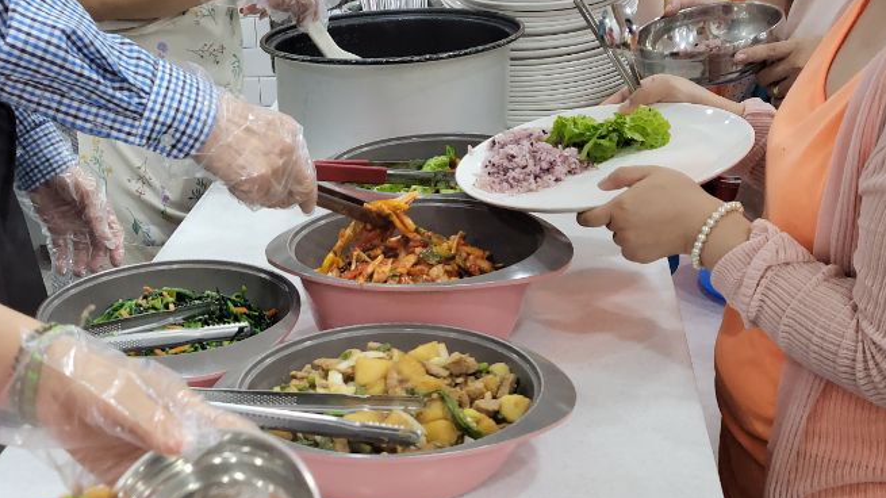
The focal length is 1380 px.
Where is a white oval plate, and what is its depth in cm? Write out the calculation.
Position in the image: (682, 156)
Edge pixels: (461, 190), (752, 131)
Size in pixels = sqrt((752 - 461)^2 + (190 - 131)^2) = 297 px
Real size: about 30.1 cm
Distance = focal length * real size / size in pixels = 1380 * 30.1 / 297 = 139.9 cm
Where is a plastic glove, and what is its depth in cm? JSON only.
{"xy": [96, 408], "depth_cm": 89.6}
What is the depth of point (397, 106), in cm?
158.0
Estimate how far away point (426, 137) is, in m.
1.57
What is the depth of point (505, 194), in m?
1.36
